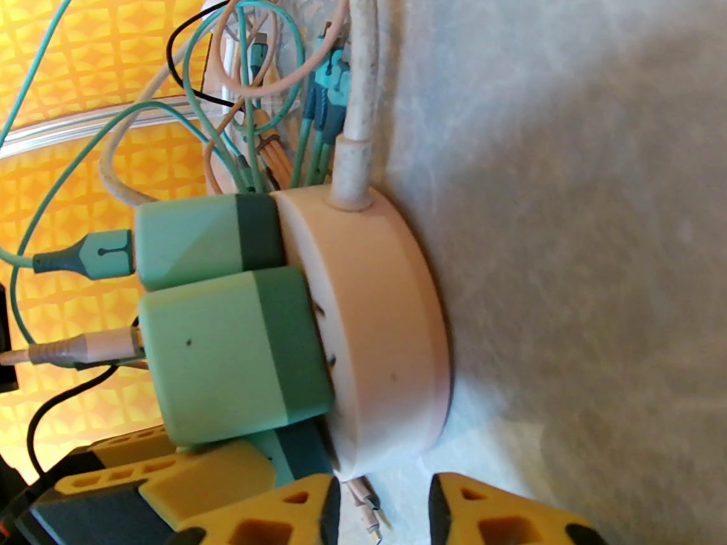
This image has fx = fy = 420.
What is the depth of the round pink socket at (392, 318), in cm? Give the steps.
Actual size ≈ 3.1 cm
Edge pixels: (321, 334), (441, 308)
Apparent size = √((441 − 321)² + (334 − 308)²) = 123 px
Depth = focal length × actual size ÷ apparent size = 420 × 3.1 ÷ 123 = 10.6 cm
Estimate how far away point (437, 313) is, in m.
0.106
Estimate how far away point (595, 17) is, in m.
0.052
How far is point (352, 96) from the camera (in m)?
0.102
